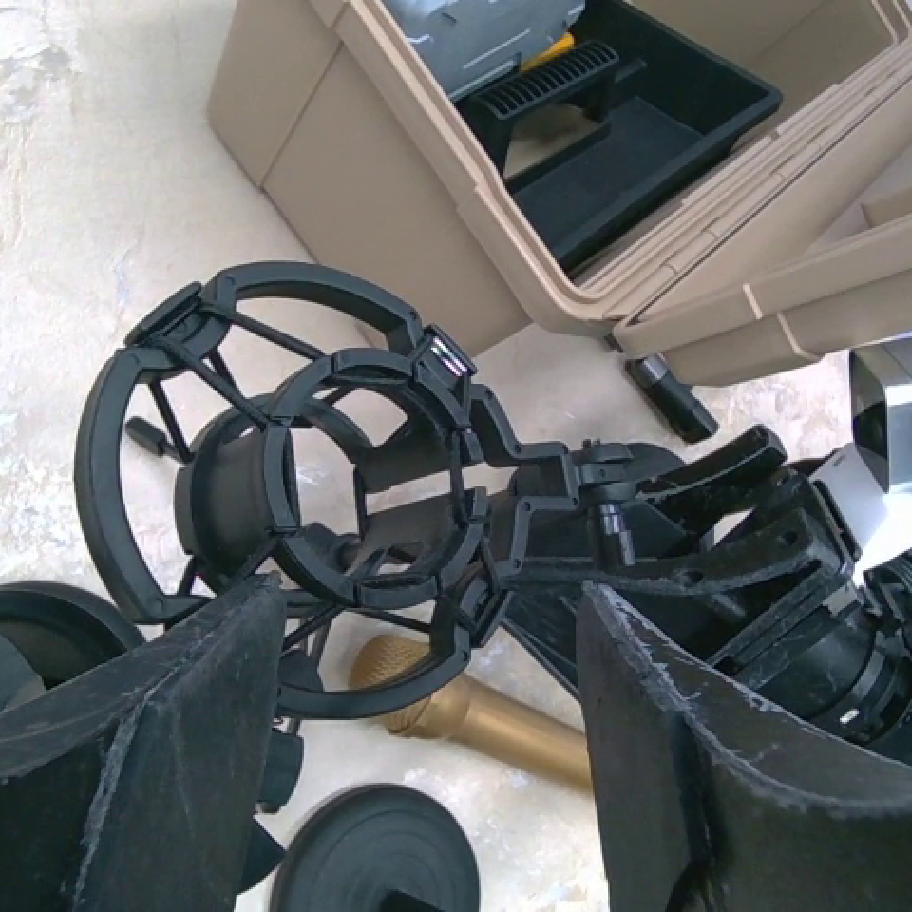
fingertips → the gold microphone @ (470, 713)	289 millimetres
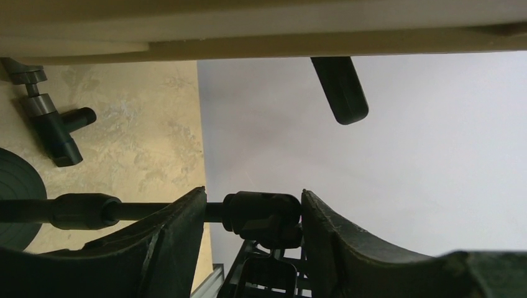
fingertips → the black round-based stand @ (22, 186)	235 millimetres
